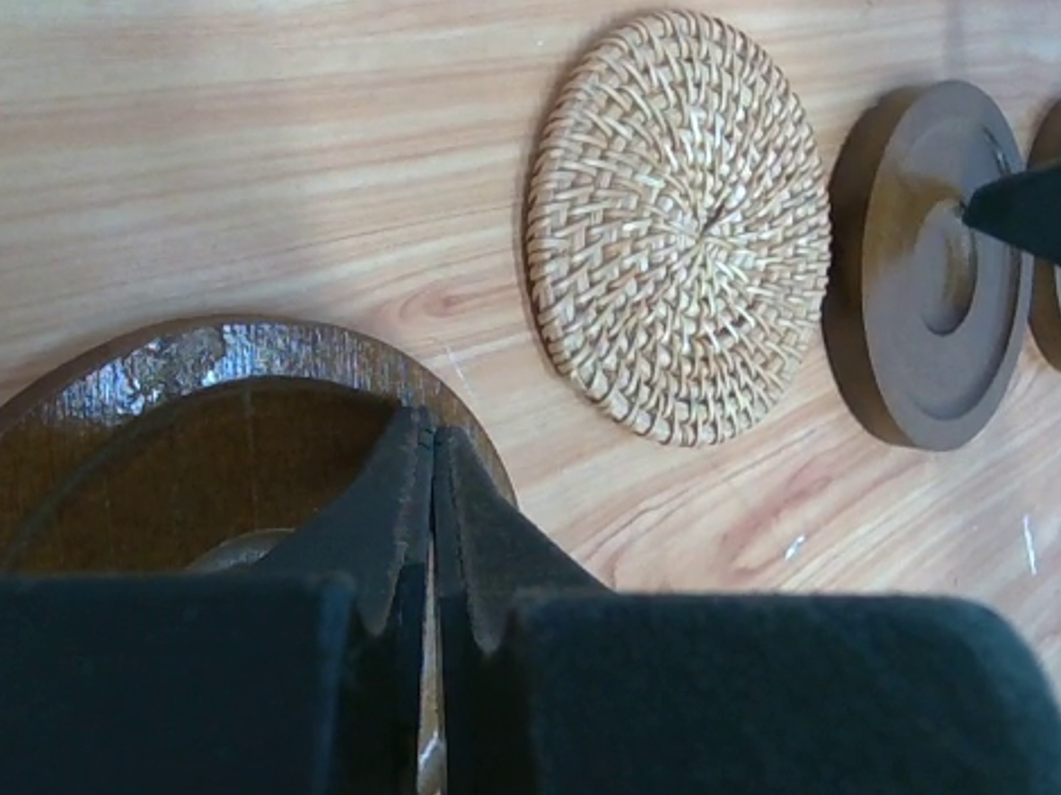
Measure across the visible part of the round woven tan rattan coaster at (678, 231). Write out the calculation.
Real span ≈ 9.7 cm
Edges: (677, 12), (677, 443)
Span in pixels = 443 − 12 = 431 px
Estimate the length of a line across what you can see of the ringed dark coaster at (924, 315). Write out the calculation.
Real span ≈ 10.4 cm
Edges: (920, 445), (940, 85)
Span in pixels = √((940 − 920)² + (445 − 85)²) = 361 px
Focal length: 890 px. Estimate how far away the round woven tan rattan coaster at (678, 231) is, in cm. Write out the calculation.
Distance from the camera = focal length × real span / span in pixels = 890 × 9.7 / 431 = 20.0 cm
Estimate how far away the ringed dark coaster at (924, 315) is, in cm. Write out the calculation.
Distance from the camera = focal length × real span / span in pixels = 890 × 10.4 / 361 = 25.6 cm
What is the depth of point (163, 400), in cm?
12.8
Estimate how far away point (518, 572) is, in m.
0.081
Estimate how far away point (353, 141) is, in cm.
15.4
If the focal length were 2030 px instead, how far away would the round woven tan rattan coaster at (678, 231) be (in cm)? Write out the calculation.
Distance from the camera = focal length × real span / span in pixels = 2030 × 9.7 / 431 = 45.7 cm
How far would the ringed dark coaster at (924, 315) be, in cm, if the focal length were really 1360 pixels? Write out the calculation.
Distance from the camera = focal length × real span / span in pixels = 1360 × 10.4 / 361 = 39.2 cm
